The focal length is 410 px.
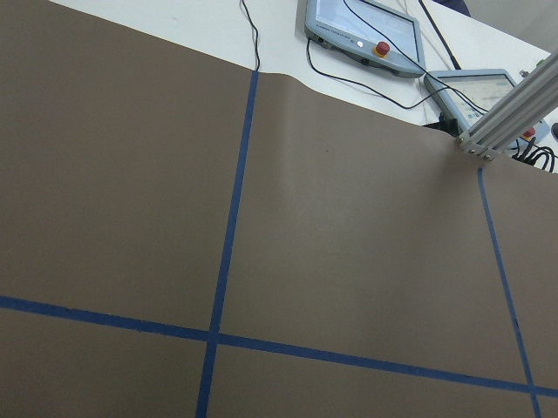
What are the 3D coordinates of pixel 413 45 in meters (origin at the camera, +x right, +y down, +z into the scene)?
(0.320, -0.395, 0.965)

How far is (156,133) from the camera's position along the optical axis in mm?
493

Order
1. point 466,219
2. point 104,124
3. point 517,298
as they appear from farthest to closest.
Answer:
point 466,219, point 517,298, point 104,124

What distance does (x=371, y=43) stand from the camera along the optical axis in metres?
0.898

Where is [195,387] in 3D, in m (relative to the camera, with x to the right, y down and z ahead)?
(-0.076, 0.161, 0.369)

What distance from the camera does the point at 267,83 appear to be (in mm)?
602

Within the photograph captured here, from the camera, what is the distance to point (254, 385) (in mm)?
387

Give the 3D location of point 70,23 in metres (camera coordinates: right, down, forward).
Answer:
(-0.276, -0.247, 0.532)

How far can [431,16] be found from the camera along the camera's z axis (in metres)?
1.138

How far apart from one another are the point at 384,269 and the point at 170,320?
0.267 m

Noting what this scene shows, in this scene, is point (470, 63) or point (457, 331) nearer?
point (457, 331)

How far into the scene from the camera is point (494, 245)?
1.976 feet

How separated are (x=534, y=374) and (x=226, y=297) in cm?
40.4

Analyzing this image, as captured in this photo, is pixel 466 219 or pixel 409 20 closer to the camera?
pixel 466 219

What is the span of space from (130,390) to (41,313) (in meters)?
0.104

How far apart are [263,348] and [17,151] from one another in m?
0.327

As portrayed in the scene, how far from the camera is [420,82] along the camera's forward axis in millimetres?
937

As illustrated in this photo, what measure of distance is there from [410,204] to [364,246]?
0.119 meters

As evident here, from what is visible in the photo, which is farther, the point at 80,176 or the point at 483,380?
the point at 483,380

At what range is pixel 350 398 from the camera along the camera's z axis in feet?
1.354

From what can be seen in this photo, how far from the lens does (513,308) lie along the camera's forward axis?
552mm

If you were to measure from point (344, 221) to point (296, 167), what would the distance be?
0.316 ft

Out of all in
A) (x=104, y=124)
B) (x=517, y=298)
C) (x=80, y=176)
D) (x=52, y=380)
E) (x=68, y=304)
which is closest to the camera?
(x=52, y=380)
